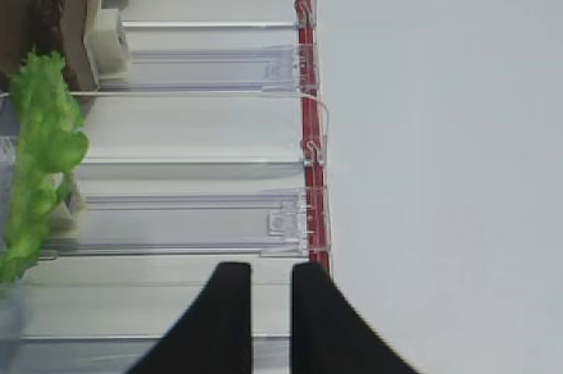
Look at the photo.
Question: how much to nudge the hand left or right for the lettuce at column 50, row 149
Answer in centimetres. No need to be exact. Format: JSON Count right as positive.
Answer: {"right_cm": -9}

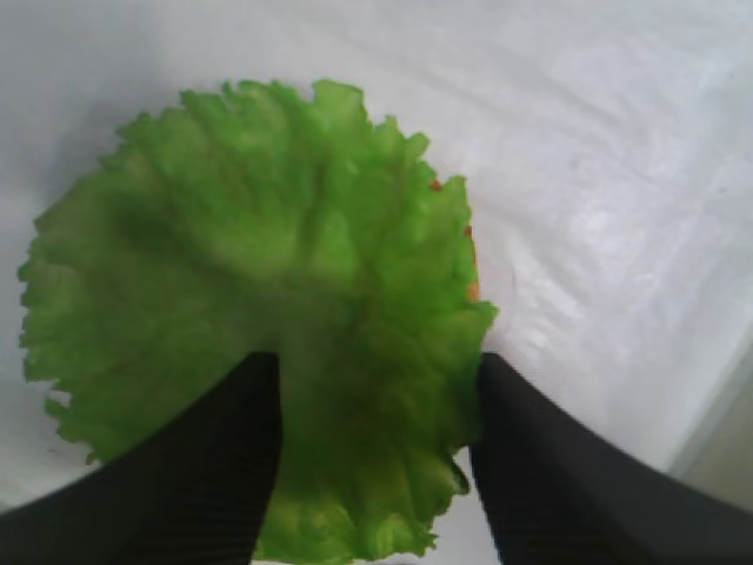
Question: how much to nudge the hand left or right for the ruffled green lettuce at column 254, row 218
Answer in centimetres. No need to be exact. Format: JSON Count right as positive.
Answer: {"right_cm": -3}

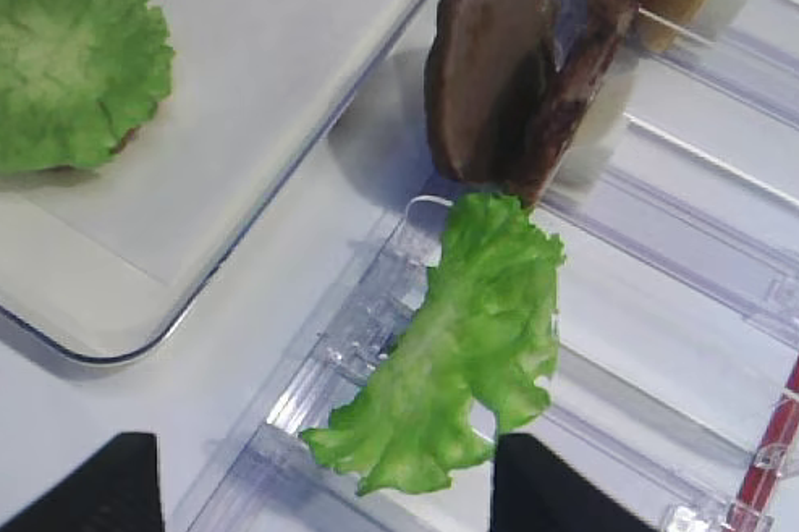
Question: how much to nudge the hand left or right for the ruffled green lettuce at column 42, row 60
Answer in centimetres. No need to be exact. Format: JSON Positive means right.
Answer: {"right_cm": -13}

